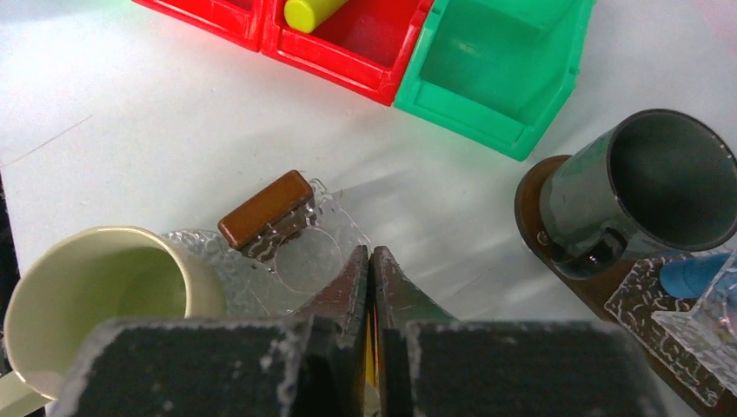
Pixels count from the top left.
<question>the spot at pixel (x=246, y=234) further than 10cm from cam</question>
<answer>yes</answer>
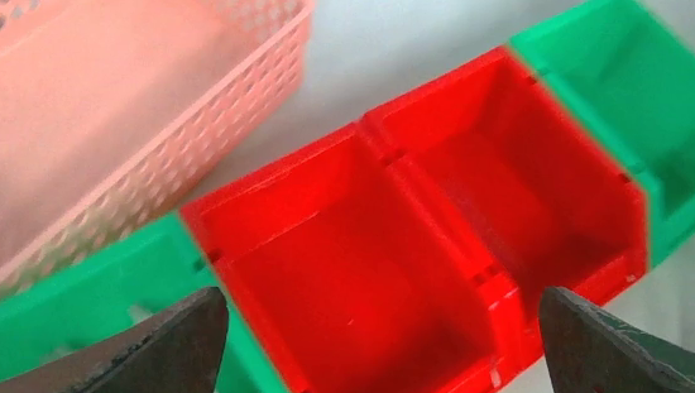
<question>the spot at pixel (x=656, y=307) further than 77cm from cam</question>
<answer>no</answer>
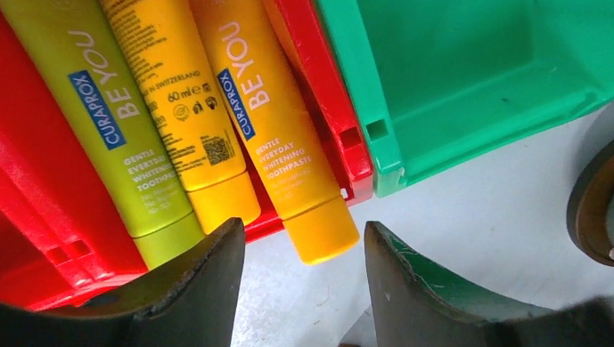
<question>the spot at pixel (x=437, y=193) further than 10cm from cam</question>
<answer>yes</answer>
